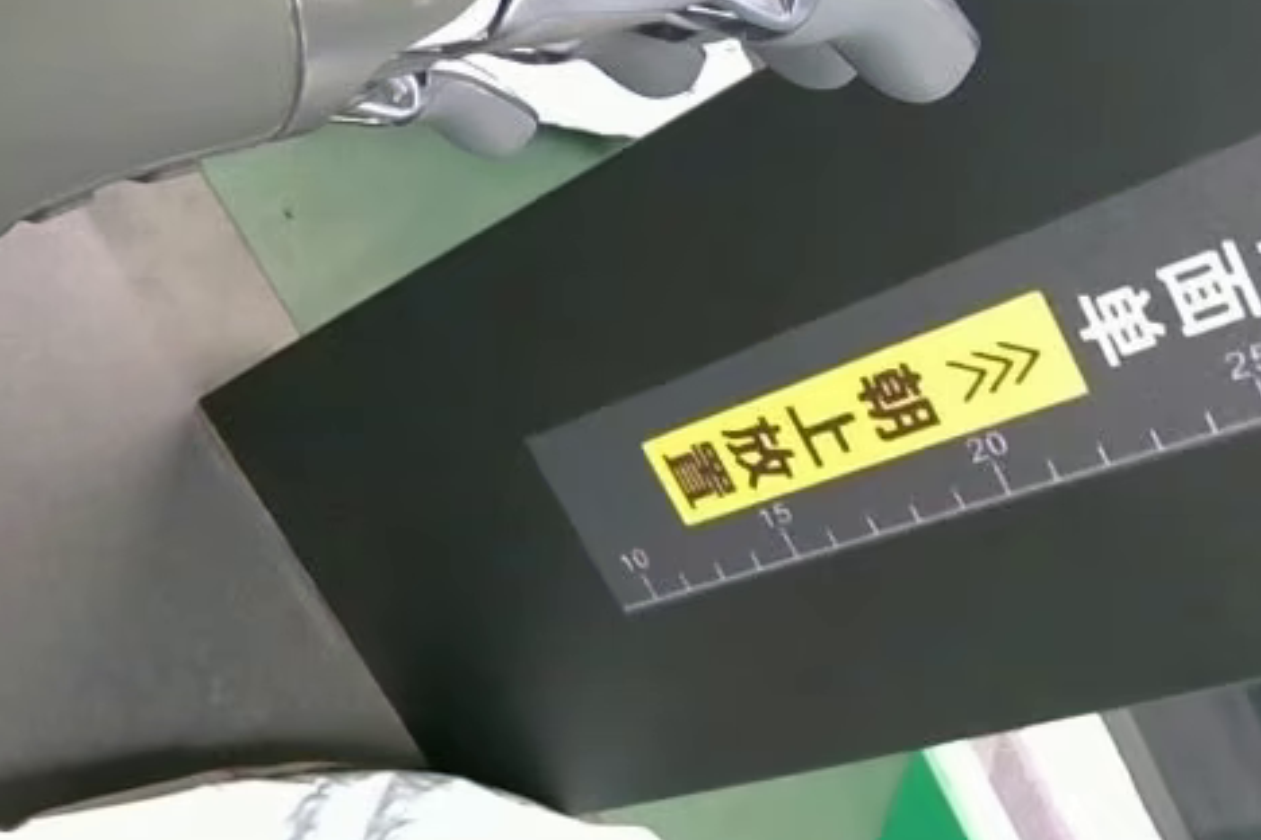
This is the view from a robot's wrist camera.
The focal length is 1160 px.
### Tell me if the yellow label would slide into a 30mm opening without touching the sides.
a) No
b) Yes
b

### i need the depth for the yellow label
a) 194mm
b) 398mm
a

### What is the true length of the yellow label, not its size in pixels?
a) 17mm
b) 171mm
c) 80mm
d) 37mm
c

